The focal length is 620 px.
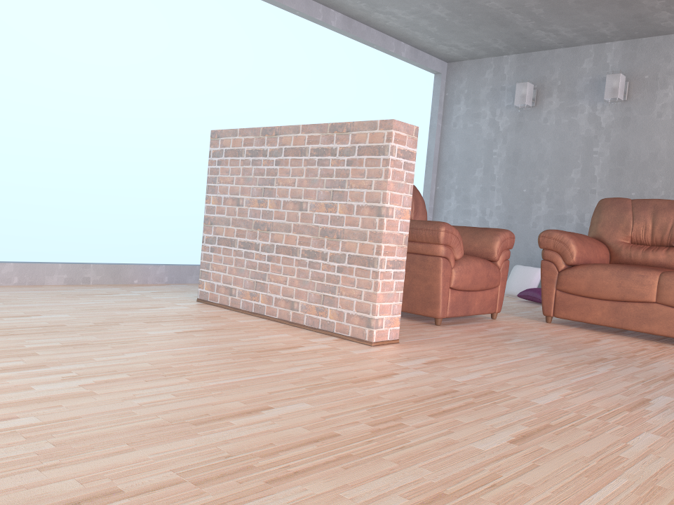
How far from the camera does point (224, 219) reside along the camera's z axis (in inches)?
145

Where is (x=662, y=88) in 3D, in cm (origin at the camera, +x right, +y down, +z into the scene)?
(286, -144, 546)

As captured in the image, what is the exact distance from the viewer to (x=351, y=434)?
1.65 metres

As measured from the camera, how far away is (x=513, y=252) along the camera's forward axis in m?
6.37

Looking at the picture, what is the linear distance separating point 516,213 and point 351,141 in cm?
378

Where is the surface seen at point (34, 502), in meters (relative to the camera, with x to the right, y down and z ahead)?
(-0.55, 0.45, 1.13)

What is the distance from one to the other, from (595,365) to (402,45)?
4.40 meters

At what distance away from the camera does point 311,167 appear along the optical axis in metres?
3.21

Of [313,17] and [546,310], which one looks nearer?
[546,310]

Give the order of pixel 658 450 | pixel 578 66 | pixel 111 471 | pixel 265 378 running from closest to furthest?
1. pixel 111 471
2. pixel 658 450
3. pixel 265 378
4. pixel 578 66

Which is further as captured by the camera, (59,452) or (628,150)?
(628,150)

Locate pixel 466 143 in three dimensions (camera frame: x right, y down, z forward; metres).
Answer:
(1.41, -1.19, 6.79)

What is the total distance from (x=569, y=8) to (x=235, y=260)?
3.50m

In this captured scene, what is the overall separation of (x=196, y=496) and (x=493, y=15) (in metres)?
5.12

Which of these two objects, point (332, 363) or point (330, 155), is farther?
point (330, 155)

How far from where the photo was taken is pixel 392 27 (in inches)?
234

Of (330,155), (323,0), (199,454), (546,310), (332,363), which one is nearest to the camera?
(199,454)

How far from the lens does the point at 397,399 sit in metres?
2.03

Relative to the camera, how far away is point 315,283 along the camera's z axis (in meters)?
3.17

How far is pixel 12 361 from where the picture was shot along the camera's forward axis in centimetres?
208

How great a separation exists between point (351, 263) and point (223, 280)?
101cm

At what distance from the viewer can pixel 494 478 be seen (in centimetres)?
143

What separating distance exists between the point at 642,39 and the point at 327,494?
5667 millimetres
